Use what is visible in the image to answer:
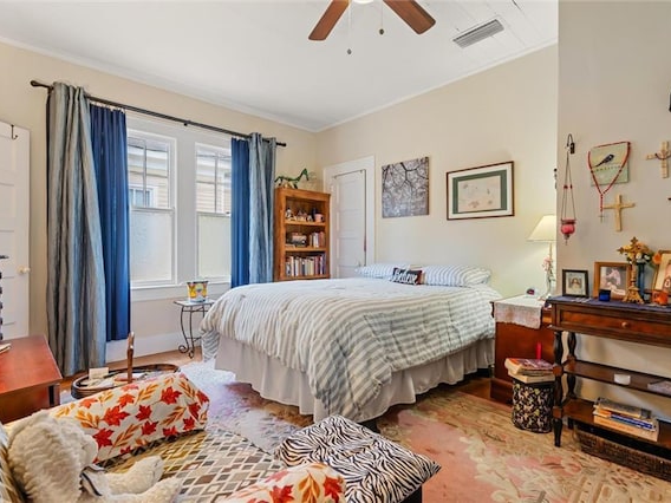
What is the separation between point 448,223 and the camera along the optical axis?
153 inches

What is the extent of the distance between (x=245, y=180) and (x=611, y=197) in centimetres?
368

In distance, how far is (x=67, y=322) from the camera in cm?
317

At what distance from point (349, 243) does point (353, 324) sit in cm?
288

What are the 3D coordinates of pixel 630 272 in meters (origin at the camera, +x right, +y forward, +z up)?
(1.61, 1.97, -0.11)

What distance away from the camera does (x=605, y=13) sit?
7.00 feet

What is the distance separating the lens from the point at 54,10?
267 cm

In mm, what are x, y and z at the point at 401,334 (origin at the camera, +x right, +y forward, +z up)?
(431, 2371, -548)

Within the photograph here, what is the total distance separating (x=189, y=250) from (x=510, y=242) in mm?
3437

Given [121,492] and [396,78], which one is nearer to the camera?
[121,492]

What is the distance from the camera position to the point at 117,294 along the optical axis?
353 centimetres

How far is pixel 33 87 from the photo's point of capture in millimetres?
3154

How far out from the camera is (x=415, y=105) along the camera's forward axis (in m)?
4.19

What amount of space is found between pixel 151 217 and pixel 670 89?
4345mm

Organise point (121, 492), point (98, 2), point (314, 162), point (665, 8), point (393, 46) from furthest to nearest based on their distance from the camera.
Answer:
point (314, 162), point (393, 46), point (98, 2), point (665, 8), point (121, 492)

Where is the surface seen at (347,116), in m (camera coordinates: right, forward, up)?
(0.17, 4.88, 1.83)

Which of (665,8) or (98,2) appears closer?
(665,8)

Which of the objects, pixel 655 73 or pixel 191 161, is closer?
pixel 655 73

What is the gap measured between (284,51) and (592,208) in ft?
9.01

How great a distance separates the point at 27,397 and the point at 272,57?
315cm

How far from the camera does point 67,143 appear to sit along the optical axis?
3207 millimetres

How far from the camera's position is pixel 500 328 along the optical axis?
2744 millimetres

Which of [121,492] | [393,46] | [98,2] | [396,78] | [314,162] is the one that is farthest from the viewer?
[314,162]
